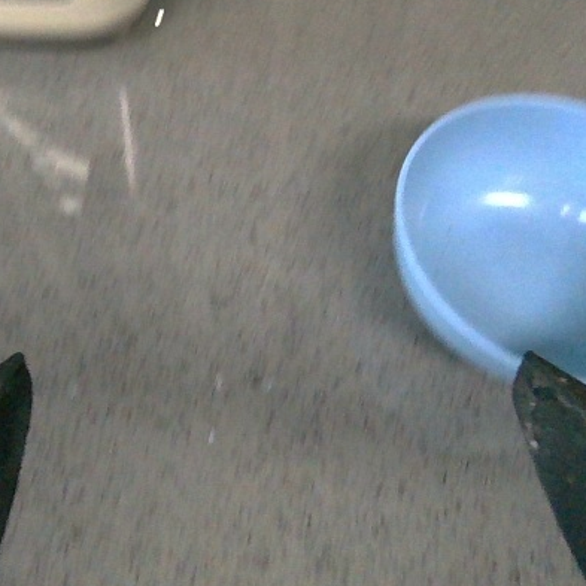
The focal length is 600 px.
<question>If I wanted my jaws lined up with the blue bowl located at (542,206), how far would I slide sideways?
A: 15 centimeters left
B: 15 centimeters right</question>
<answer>B</answer>
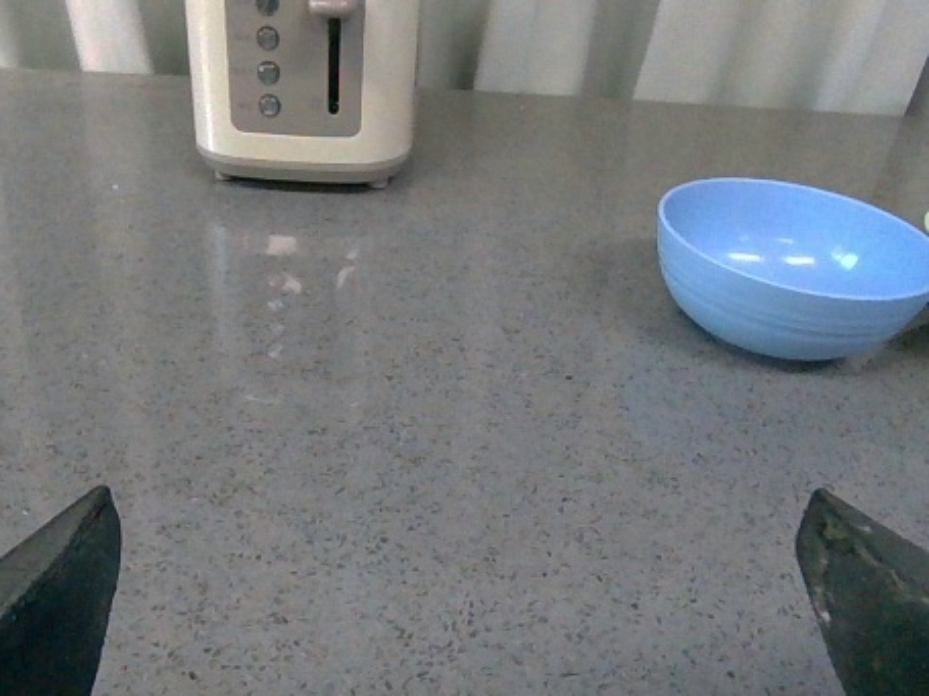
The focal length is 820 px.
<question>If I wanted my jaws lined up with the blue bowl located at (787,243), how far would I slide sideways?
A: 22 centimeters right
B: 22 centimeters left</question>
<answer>A</answer>
